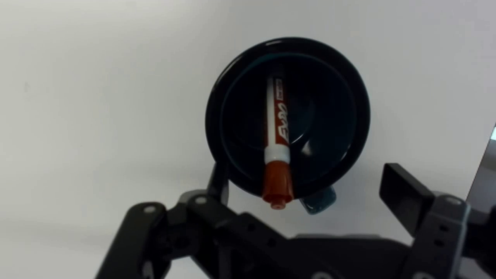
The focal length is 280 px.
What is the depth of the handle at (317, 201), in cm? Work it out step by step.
Actual size ≈ 2.5 cm
Edges: (304, 208), (336, 194)
Size in the image = √((336 − 304)² + (208 − 194)²) = 35 px
Depth = focal length × actual size / size in the image = 280 × 2.5 / 35 = 20.0 cm
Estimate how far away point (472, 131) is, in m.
0.287
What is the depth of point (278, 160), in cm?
17.9
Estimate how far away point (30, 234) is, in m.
0.270
